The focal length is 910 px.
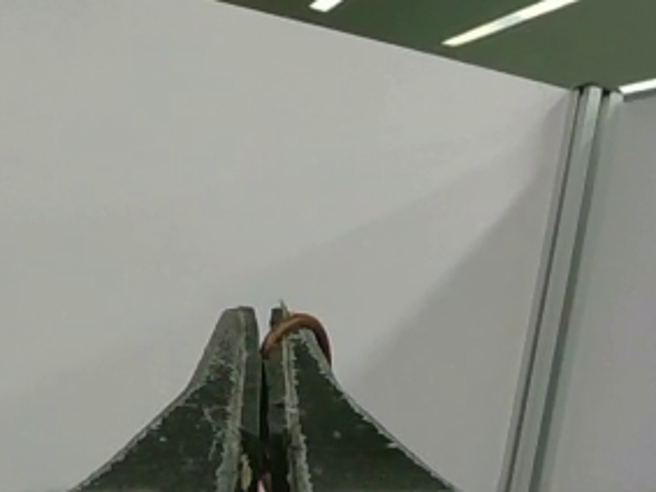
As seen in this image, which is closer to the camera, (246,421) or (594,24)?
(246,421)

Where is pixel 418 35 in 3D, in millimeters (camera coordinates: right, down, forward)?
(94, -219, 948)

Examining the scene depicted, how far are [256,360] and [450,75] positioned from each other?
0.66 meters

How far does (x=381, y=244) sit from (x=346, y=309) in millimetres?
59

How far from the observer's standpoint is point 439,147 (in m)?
0.75

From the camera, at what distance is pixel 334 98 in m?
0.72

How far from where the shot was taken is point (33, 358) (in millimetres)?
661

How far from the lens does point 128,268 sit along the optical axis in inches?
26.76

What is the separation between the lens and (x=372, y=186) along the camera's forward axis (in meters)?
0.73

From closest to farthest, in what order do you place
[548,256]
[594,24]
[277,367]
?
[277,367]
[548,256]
[594,24]

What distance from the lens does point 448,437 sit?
0.76 m

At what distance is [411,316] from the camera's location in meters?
0.75

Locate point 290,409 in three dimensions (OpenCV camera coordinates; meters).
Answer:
(-0.004, 0.018, 0.102)

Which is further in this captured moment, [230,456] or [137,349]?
[137,349]

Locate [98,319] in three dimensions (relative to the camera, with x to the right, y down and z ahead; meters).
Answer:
(-0.172, 0.055, 0.674)

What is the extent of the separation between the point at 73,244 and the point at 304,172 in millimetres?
188

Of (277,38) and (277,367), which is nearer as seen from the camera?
(277,367)

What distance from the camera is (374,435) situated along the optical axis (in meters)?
0.10

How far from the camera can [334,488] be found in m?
0.08

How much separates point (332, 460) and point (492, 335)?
696mm

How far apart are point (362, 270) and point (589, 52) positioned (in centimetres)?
43.1

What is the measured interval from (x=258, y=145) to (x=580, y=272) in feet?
0.95

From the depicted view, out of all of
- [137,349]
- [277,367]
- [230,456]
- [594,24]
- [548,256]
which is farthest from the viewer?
[594,24]
